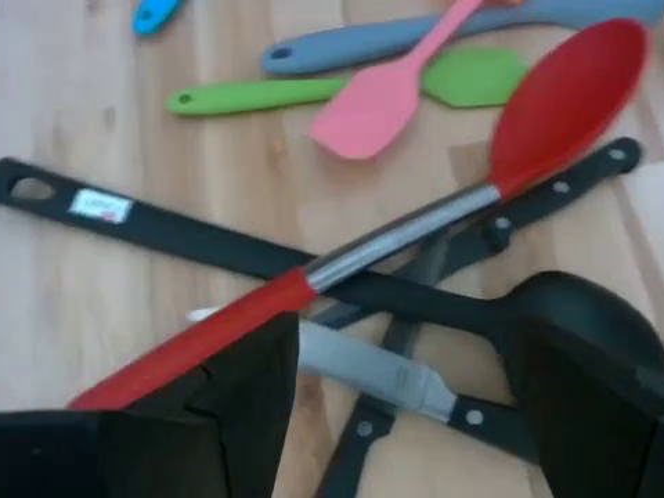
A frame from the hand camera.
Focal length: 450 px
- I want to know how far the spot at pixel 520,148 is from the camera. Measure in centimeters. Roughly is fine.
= 23
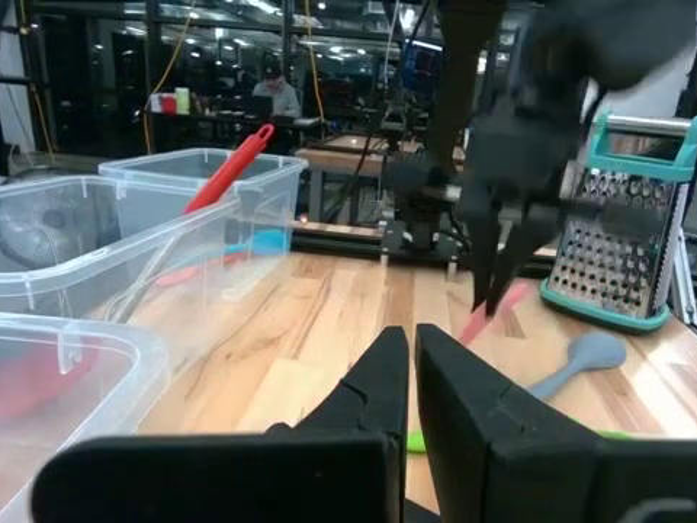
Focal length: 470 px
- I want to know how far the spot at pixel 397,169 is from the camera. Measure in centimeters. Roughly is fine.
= 71
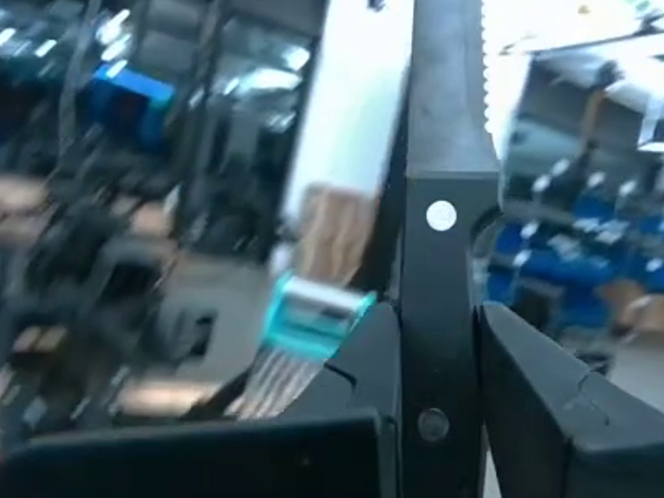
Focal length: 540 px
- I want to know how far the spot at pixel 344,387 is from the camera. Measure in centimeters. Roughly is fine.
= 7
